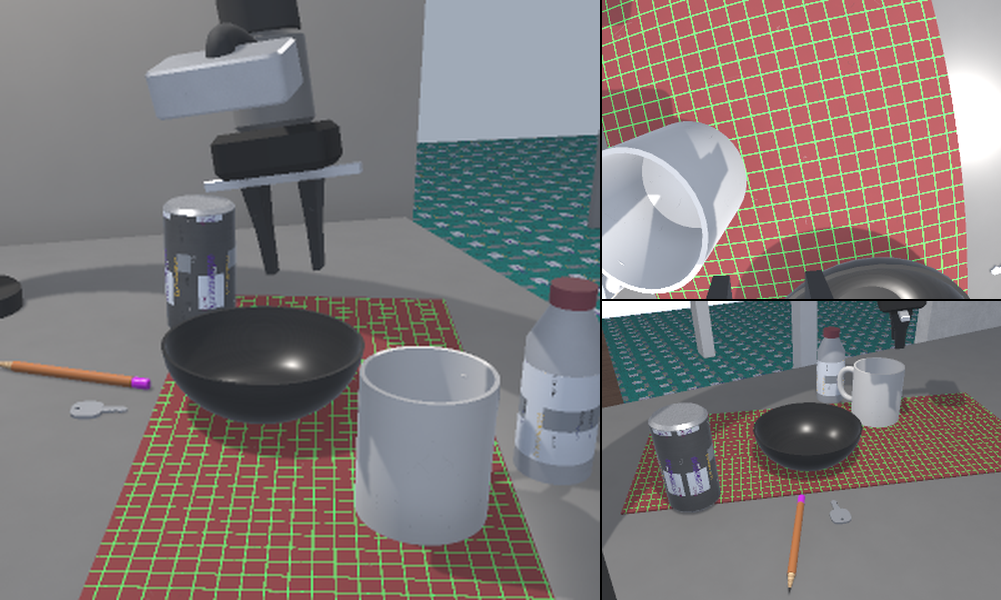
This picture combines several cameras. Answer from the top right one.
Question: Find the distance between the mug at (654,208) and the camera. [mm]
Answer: The mug at (654,208) has a depth from the camera of 276 millimetres.

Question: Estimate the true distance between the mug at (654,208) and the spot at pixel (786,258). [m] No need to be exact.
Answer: The vector from the mug at (654,208) to the spot at pixel (786,258) has a length of 0.11 metres.

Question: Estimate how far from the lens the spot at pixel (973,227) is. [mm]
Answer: The distance between the lens and the spot at pixel (973,227) is 271 millimetres.

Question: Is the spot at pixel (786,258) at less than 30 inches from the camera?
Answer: yep

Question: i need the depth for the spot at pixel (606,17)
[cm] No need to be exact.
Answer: The spot at pixel (606,17) has a depth from the camera of 25 centimetres.

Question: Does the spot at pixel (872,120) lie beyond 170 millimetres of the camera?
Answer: yep

